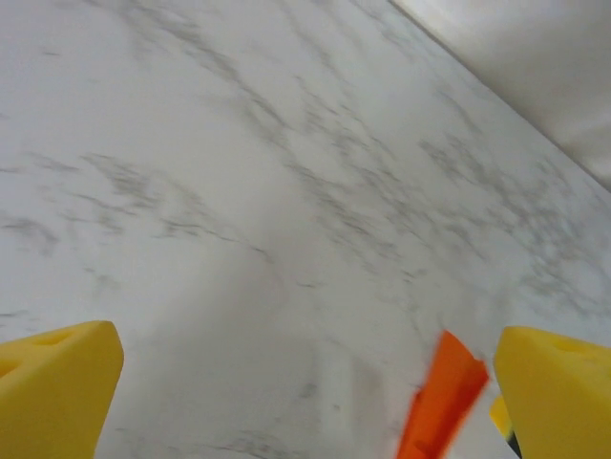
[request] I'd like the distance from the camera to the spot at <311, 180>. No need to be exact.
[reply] about 30 cm
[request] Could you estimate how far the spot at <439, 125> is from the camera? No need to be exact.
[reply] about 42 cm
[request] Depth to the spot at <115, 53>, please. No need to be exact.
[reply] about 24 cm
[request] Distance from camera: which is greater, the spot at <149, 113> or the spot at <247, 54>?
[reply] the spot at <247, 54>
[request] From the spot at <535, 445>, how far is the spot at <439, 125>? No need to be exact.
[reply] about 40 cm
